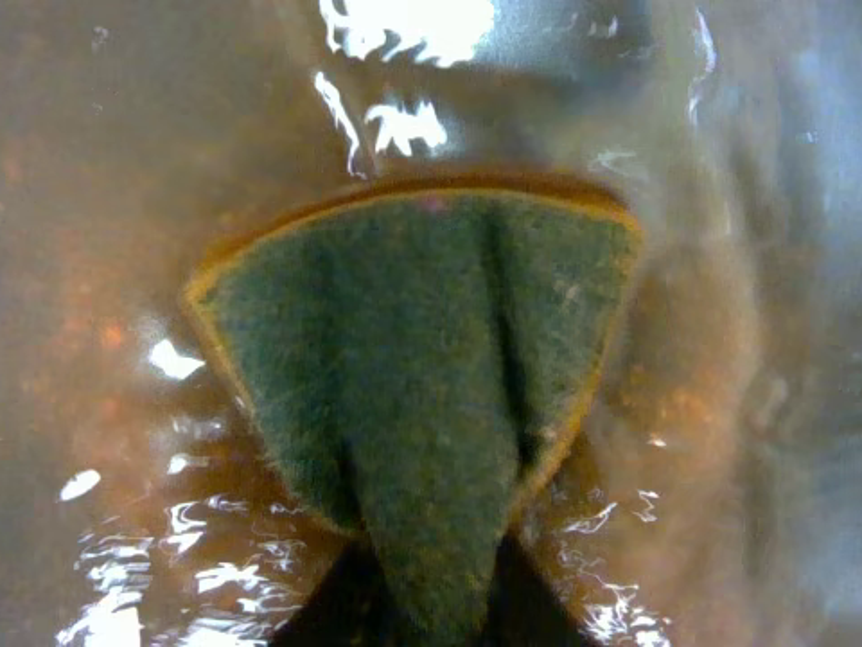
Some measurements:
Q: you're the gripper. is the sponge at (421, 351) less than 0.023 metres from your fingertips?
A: no
